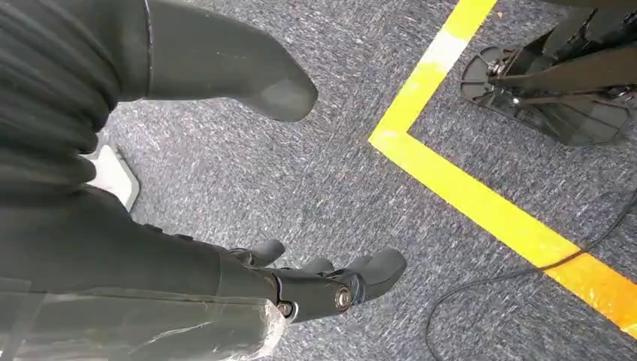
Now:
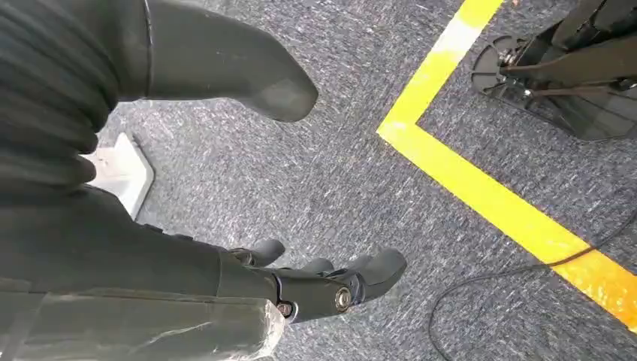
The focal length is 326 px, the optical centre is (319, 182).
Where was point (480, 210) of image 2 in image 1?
[472, 216]
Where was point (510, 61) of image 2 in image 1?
[499, 71]
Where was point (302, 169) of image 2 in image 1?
[293, 179]
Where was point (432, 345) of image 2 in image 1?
[429, 353]
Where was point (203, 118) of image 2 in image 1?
[190, 129]
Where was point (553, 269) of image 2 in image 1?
[545, 273]
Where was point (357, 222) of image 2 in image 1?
[351, 232]
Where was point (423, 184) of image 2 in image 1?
[416, 192]
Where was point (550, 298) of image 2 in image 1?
[543, 302]
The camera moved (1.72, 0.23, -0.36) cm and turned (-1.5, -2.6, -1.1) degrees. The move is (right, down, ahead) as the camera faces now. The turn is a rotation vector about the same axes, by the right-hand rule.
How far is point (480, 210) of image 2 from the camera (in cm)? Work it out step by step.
In image 1: (472, 216)
Lens distortion: small
Without the rotation = (472, 216) rotated by (1.5, 2.6, 1.1) degrees = (489, 211)
Shift in x = 489 - 480 = 9 px, too small to triangulate
Depth ≈ 62.4 cm
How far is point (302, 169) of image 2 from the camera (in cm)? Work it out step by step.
In image 1: (293, 179)
Lens distortion: small
Without the rotation = (293, 179) rotated by (1.5, 2.6, 1.1) degrees = (308, 170)
Shift in x = 308 - 302 = 6 px, too small to triangulate
Depth ≈ 85.0 cm
